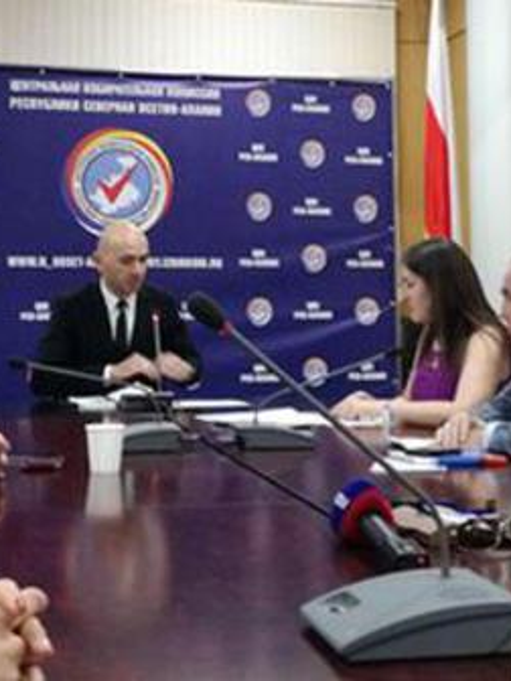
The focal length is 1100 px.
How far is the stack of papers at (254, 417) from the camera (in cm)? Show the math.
Endpoints: (197, 417), (324, 418)
Real size ~ 35.3 cm
Size in pixels = sqrt((324 - 197)**2 + (418 - 417)**2) = 127 px
Depth = focal length * real size / size in pixels = 1100 * 35.3 / 127 = 305.7 cm
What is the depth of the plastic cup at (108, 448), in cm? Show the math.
Endpoints: (106, 422), (106, 475)
Real size ~ 9.9 cm
Size in pixels = 475 - 422 = 53 px
Depth = focal length * real size / size in pixels = 1100 * 9.9 / 53 = 205.5 cm
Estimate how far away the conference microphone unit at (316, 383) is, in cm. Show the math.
Endpoints: (255, 401), (398, 354)
Real size ~ 33.7 cm
Size in pixels = sqrt((398 - 255)**2 + (401 - 354)**2) = 151 px
Depth = focal length * real size / size in pixels = 1100 * 33.7 / 151 = 245.5 cm
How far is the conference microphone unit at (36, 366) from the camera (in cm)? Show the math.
Endpoints: (11, 360), (185, 428)
Real size ~ 40.8 cm
Size in pixels = sqrt((185 - 11)**2 + (428 - 360)**2) = 187 px
Depth = focal length * real size / size in pixels = 1100 * 40.8 / 187 = 240.0 cm
